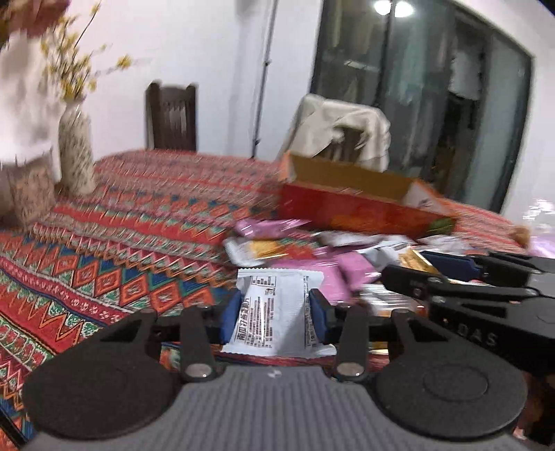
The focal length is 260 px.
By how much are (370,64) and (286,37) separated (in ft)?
2.807

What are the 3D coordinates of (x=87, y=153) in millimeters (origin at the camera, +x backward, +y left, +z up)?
(-376, 350, 146)

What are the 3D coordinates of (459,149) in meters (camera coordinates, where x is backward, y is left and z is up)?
(-2.912, -2.662, 1.184)

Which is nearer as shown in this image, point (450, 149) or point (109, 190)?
point (109, 190)

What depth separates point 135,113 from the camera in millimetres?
693

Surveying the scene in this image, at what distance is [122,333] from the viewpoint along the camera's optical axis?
0.245 feet

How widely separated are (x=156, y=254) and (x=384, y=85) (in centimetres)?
212.8

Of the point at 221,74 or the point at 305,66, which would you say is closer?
the point at 221,74

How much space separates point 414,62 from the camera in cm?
188.1

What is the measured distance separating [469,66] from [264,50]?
2436mm

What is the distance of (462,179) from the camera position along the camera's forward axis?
6.769 ft

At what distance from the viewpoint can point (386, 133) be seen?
3.999ft

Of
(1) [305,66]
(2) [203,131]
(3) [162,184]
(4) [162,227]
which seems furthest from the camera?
(1) [305,66]

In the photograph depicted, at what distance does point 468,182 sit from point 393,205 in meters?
2.410

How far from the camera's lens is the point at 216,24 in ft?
3.595

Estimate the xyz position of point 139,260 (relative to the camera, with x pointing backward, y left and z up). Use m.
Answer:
(-0.275, 0.160, -0.034)

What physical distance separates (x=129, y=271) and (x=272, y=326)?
0.204m

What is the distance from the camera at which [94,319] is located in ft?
0.618

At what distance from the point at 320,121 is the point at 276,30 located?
0.949 metres

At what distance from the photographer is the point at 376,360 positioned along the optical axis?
198mm

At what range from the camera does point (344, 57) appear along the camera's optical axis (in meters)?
1.844

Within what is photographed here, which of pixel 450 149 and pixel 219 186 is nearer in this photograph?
pixel 219 186

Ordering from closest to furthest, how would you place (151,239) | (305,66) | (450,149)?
(151,239) < (305,66) < (450,149)
